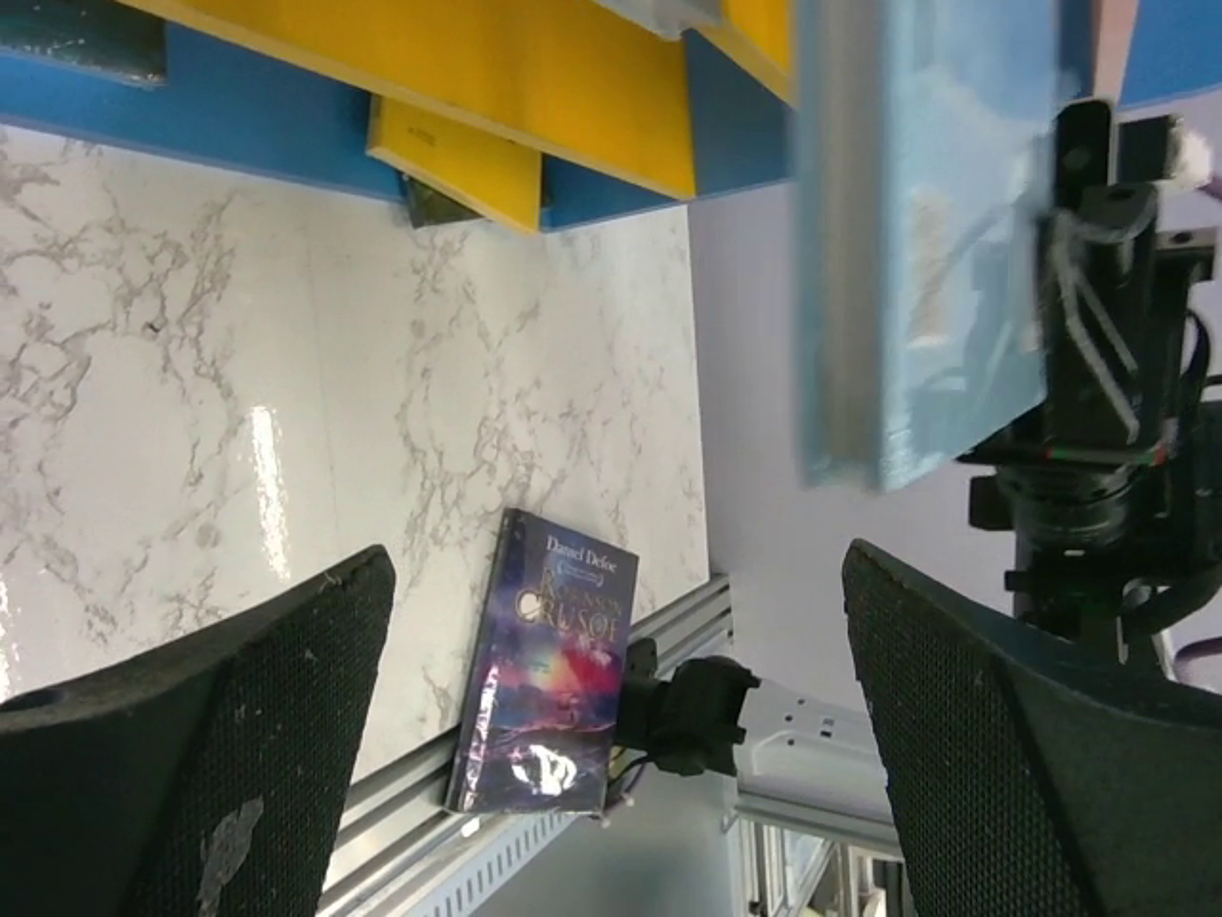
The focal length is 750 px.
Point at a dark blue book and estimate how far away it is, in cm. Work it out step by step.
Location: (541, 707)
Edge pixels: (523, 811), (574, 531)
Span in pixels = √((574 - 523)² + (811 - 531)²) = 285 px
Real span ≈ 21.4 cm
Distance = focal length · real span / span in pixels = 750 · 21.4 / 285 = 56.3 cm
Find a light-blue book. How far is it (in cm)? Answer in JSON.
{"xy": [881, 170], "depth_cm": 8.1}
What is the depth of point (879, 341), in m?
0.082
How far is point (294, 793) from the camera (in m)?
0.106
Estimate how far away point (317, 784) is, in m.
0.114
